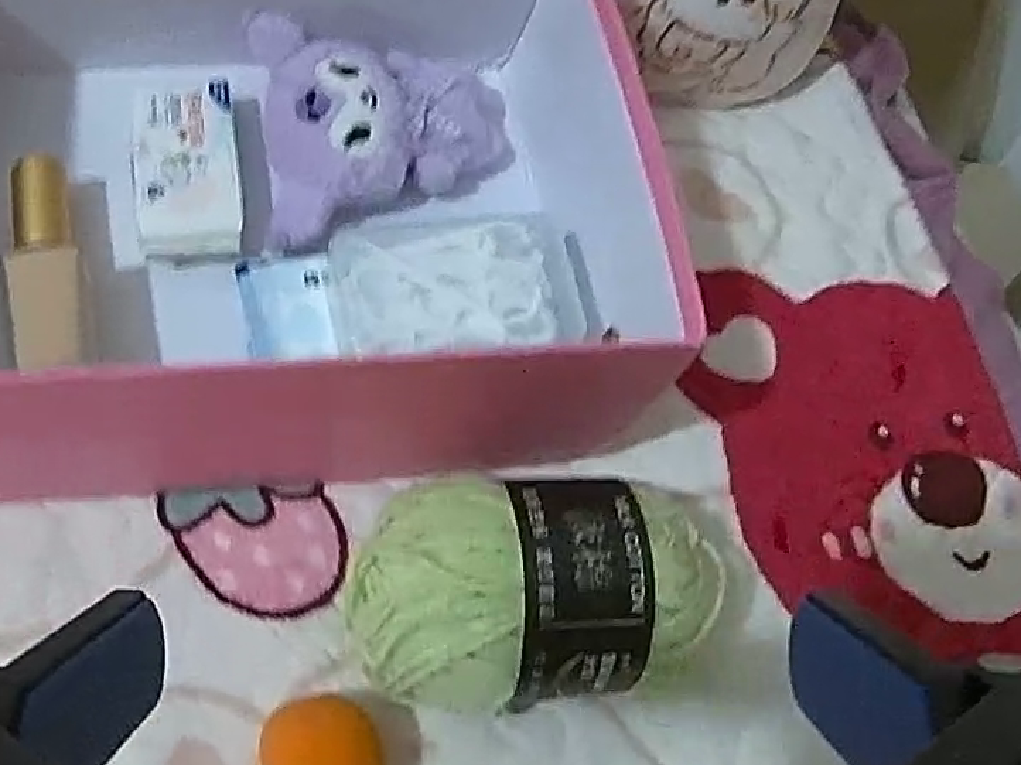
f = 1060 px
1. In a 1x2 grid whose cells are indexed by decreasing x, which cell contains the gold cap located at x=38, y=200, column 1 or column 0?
column 1
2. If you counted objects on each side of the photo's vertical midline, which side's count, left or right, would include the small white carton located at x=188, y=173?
left
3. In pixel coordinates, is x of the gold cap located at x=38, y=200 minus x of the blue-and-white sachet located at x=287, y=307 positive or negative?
negative
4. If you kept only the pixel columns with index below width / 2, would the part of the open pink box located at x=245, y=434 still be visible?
yes
